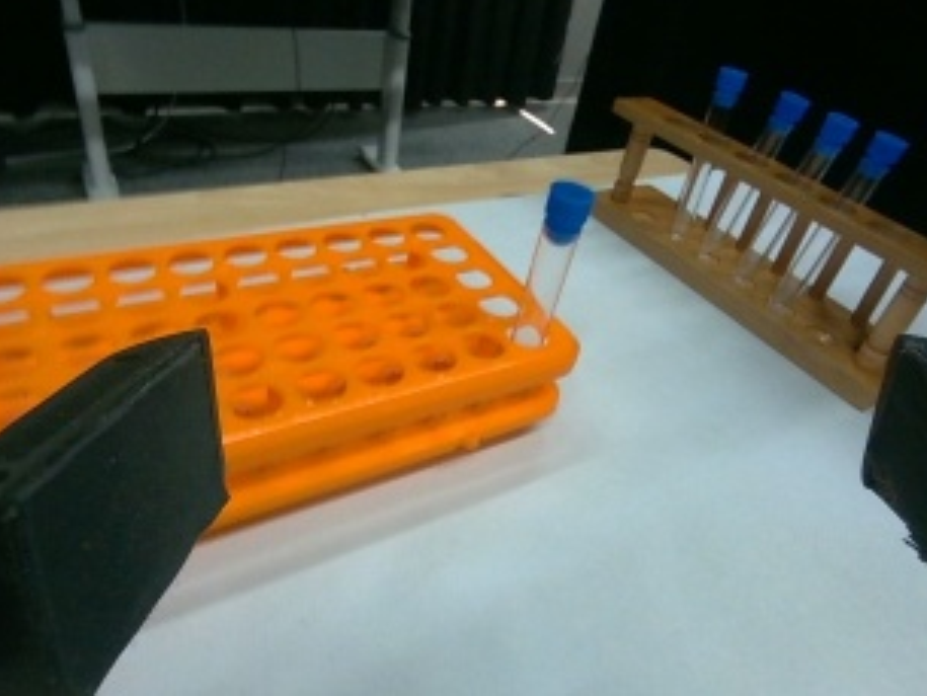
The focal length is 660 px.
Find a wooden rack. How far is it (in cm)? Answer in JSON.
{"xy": [837, 338], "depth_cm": 38.4}
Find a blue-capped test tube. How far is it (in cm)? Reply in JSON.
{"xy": [734, 77], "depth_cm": 39.5}
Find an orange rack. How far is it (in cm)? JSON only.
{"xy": [357, 311], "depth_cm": 26.9}
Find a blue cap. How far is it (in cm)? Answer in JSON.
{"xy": [572, 199], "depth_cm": 22.9}
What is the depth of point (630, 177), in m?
0.48
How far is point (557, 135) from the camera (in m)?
2.53
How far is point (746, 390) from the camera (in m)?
0.35
